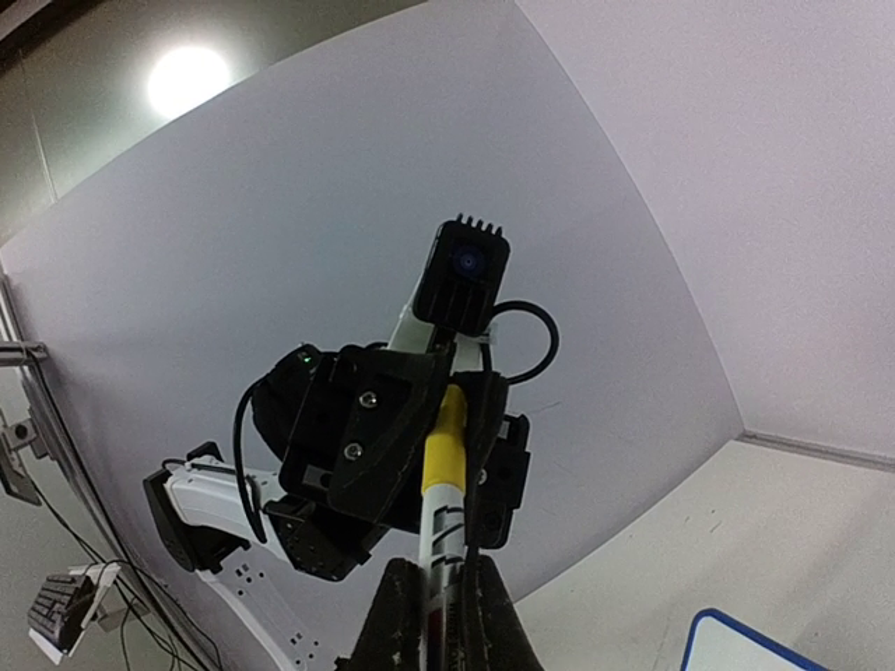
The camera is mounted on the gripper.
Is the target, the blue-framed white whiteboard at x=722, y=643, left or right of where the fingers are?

Right, I think.

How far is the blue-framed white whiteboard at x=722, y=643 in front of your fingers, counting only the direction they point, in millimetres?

Roughly 59 mm.

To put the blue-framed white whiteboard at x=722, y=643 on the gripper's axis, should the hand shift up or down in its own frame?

You'd move down.

